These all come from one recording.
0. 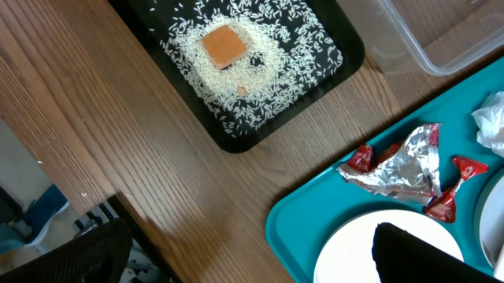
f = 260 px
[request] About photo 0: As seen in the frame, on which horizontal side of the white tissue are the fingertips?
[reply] Left
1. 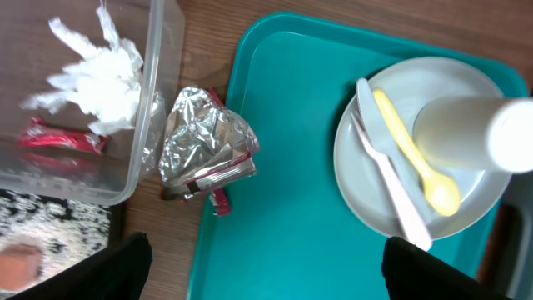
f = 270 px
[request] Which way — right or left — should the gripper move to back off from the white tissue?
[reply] Right
